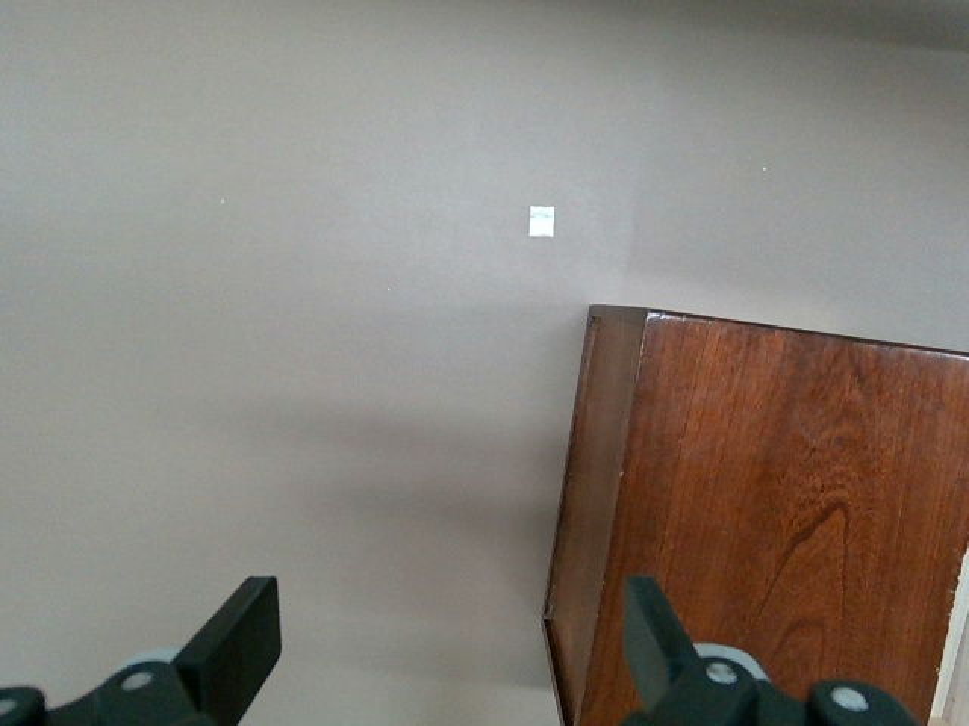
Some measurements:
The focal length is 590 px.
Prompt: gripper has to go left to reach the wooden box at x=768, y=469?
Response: no

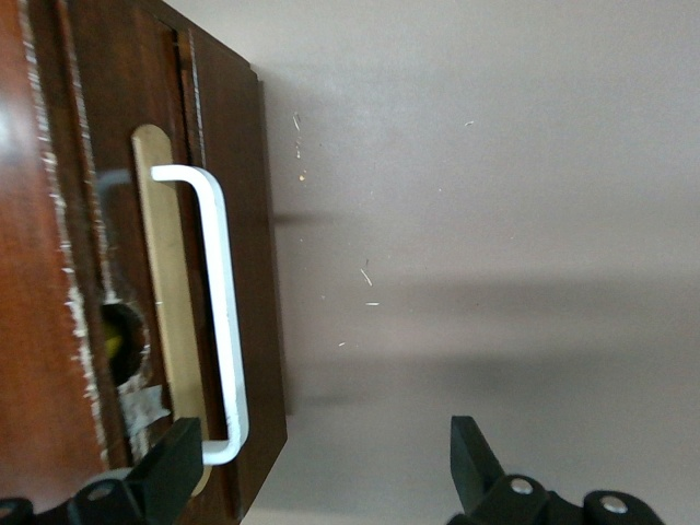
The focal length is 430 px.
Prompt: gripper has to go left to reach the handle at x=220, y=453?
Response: yes

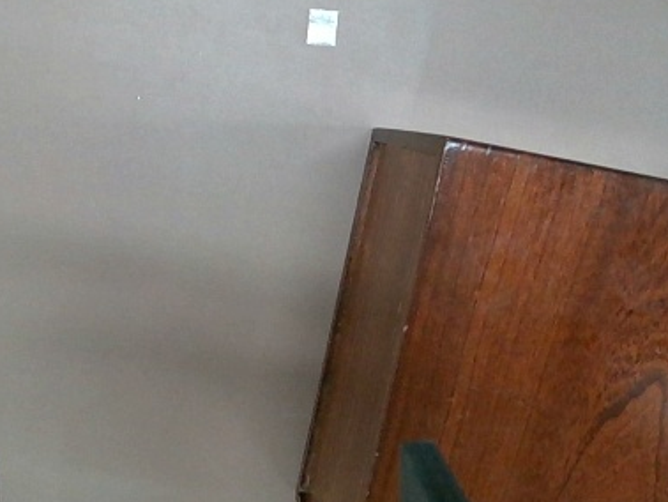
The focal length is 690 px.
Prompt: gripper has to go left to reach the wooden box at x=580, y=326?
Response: no

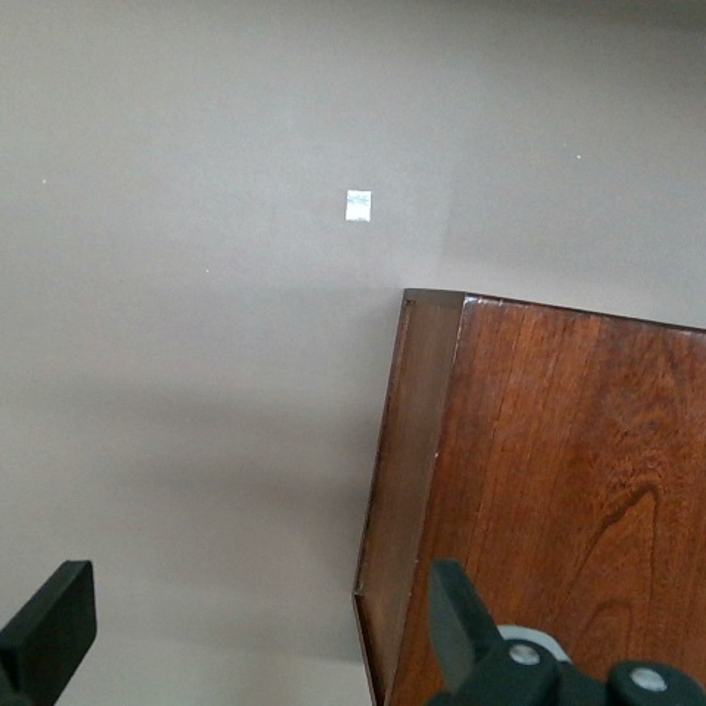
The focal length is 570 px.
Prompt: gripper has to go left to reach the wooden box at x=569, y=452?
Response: no

